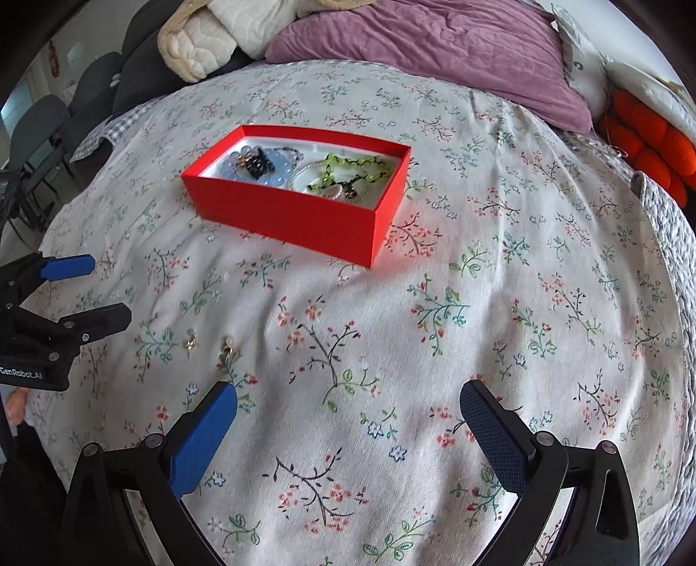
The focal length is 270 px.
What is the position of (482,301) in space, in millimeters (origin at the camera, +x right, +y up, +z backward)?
(98, 4, -180)

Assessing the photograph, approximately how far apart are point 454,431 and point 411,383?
0.133 ft

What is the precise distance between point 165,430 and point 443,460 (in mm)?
178

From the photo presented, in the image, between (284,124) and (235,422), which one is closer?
(235,422)

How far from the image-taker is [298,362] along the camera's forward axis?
159 millimetres

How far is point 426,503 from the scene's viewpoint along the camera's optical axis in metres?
0.116

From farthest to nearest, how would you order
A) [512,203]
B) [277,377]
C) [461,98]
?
[461,98] → [512,203] → [277,377]

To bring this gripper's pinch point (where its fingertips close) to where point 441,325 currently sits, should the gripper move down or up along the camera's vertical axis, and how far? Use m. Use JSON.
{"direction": "up", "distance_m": 0.024}

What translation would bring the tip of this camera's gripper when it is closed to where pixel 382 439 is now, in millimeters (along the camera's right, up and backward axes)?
(17, -36, -5)

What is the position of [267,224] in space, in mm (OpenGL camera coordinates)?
(-64, 65, -198)

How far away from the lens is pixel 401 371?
15.7 centimetres

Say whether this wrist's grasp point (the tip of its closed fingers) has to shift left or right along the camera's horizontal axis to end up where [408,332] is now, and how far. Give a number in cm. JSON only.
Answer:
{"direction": "right", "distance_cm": 3.7}

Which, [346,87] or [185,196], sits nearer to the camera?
[185,196]

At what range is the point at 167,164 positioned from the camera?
27.7 cm

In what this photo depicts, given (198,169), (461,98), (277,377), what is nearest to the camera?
(277,377)

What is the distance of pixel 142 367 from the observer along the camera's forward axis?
153 millimetres

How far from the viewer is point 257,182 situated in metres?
0.190

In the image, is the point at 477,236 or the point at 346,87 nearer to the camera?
the point at 477,236

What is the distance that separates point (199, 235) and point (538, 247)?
316 millimetres

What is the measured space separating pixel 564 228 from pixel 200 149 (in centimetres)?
46.7

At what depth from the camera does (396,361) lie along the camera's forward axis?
16.1 centimetres

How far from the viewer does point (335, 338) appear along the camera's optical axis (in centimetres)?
16.9

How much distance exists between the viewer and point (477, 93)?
321mm

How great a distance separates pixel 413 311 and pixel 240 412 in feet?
0.419

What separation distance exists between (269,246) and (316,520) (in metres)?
0.197

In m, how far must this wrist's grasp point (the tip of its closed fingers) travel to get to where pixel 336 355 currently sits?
0.035

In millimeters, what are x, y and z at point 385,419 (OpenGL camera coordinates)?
(20, -64, -141)
